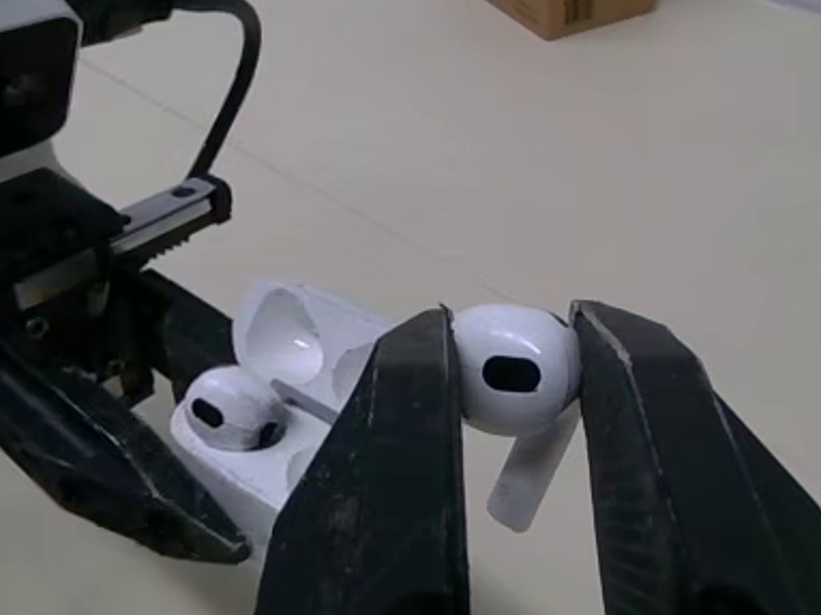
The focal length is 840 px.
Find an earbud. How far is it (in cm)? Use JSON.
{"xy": [236, 412], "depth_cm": 13.9}
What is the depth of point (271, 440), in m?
0.140
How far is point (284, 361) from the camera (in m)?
0.149
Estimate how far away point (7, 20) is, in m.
0.167
